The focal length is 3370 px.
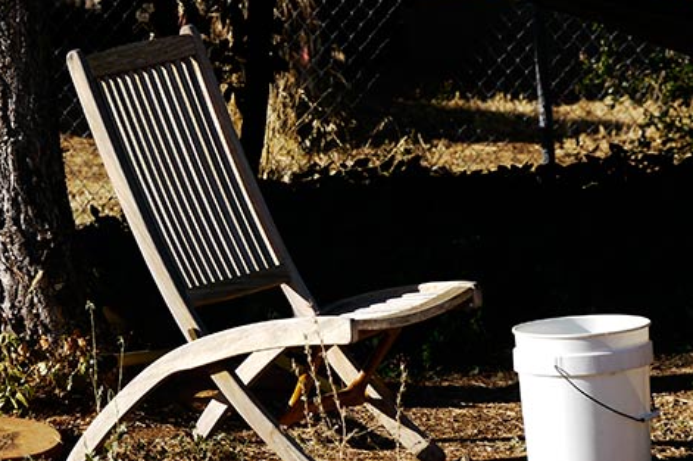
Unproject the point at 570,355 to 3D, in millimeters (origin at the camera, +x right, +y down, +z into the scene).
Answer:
(550, 307, 8277)

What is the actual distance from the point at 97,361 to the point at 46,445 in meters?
1.14

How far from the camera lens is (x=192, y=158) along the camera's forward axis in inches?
399

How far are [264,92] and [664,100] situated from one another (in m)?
2.71

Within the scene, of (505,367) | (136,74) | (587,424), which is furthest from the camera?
(505,367)

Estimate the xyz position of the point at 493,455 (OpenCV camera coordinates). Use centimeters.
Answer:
(43, 65, 974)

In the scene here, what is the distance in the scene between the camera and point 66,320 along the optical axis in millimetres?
10602

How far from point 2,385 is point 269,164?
23.5 feet

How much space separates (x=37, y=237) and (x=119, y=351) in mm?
678

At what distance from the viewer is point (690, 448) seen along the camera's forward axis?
9.71 meters

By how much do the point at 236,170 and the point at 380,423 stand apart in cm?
90

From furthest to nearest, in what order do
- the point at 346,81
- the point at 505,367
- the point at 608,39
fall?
the point at 346,81, the point at 608,39, the point at 505,367

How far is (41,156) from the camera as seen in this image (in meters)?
10.4

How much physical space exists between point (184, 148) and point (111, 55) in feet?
1.56

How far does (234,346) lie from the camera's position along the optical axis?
860 centimetres

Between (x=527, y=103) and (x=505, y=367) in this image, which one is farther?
(x=527, y=103)

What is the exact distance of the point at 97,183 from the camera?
692 inches

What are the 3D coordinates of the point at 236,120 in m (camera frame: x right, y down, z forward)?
(-0.54, -0.54, 16.53)

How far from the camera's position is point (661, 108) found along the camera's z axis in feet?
55.2

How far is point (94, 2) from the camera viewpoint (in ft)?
62.9

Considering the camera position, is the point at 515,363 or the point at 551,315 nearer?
the point at 515,363

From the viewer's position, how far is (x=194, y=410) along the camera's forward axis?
10745 mm

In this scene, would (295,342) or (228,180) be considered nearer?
(295,342)
